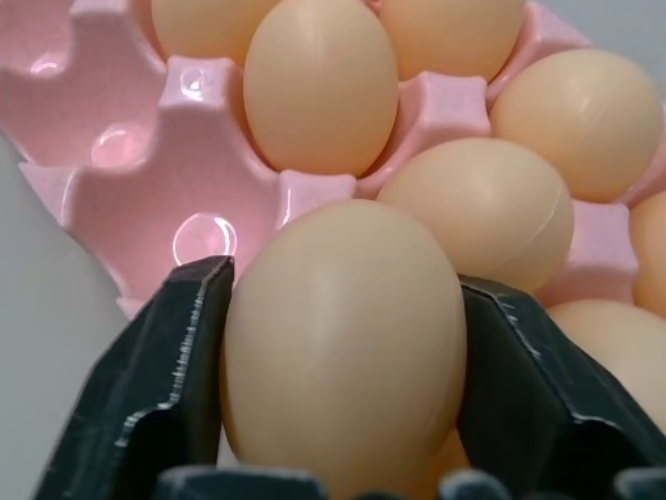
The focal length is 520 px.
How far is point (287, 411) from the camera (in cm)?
7.0
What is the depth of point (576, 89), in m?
0.123
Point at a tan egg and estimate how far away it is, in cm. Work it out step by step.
Position in the image: (492, 202)
Endpoints: (429, 151), (559, 267)
Size in pixels = √((559 - 429)² + (267 - 151)²) = 174 px
Actual size ≈ 3.7 cm
Distance = focal length · actual size / size in pixels = 520 · 3.7 / 174 = 11.1 cm
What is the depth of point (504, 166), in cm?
10.9
